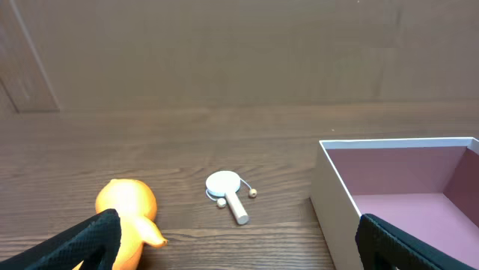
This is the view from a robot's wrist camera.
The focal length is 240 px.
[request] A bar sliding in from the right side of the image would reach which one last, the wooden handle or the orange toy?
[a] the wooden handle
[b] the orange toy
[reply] [b] the orange toy
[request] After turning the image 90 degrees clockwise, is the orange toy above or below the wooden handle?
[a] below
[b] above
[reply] [b] above
